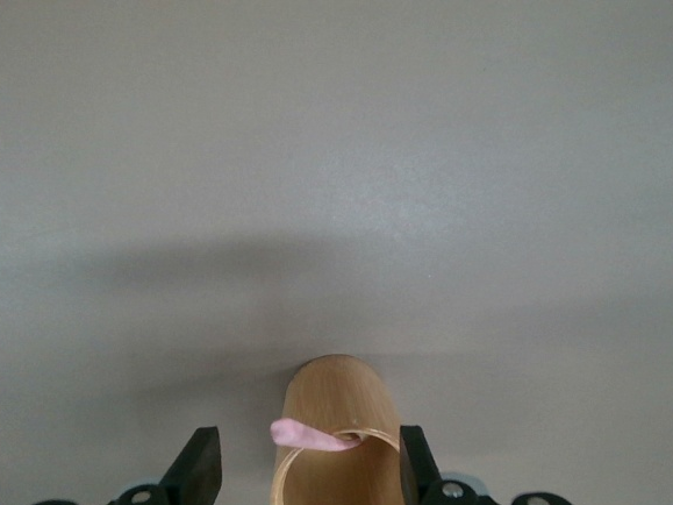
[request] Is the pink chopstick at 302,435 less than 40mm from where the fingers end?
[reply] no
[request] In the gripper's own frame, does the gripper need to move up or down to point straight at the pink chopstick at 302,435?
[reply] down
